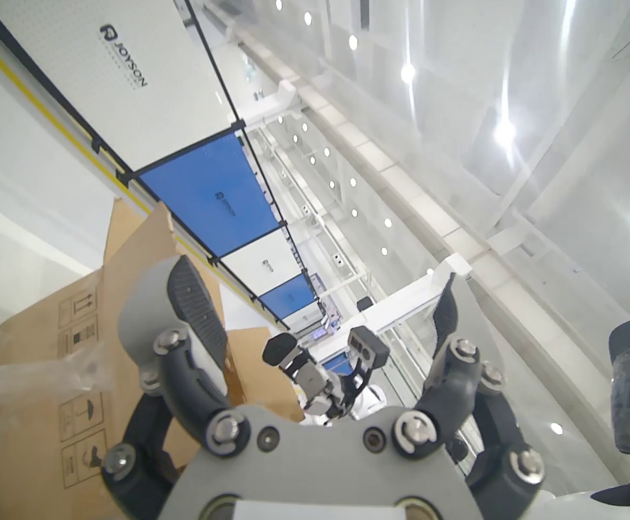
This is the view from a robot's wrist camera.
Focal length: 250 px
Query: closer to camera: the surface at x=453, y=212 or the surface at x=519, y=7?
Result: surface at x=519, y=7
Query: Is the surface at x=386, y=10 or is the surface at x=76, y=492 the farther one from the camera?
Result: surface at x=386, y=10
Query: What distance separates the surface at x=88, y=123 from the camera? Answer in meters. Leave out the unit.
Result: 1.83
